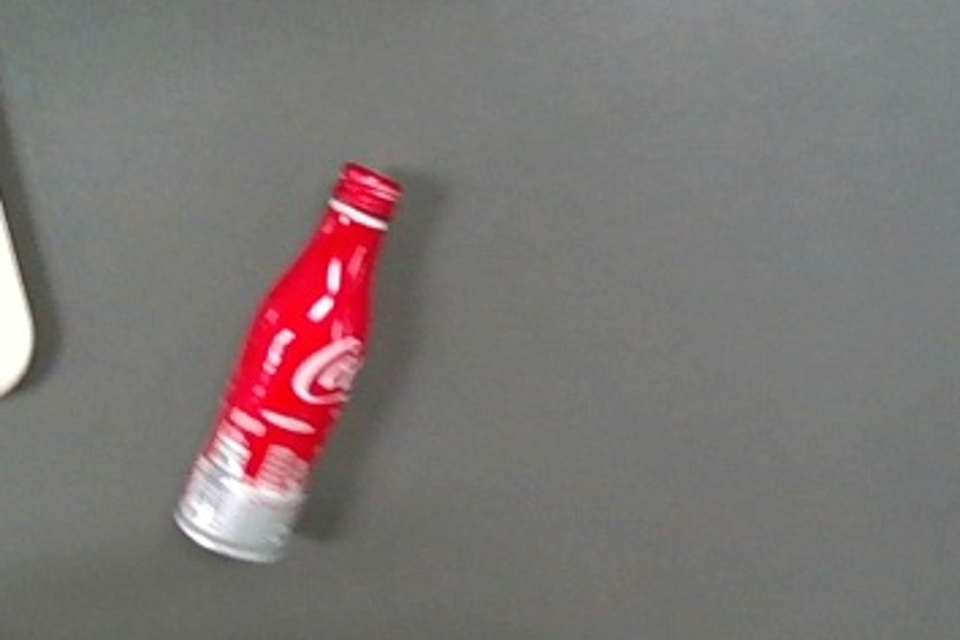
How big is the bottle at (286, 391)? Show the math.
True span ≈ 18.5 cm
Edges: (220, 552), (377, 174)
Span in the image = √((377 - 220)² + (552 - 174)²) = 409 px
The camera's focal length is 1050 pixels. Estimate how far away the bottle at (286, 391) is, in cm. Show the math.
Depth = focal length × true span / span in the image = 1050 × 18.5 / 409 = 47.5 cm
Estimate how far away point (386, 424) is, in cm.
51.5
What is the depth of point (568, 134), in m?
0.49
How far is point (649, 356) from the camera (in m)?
0.51
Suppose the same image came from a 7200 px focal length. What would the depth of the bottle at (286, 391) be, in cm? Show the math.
Depth = focal length × true span / span in the image = 7200 × 18.5 / 409 = 325.7 cm
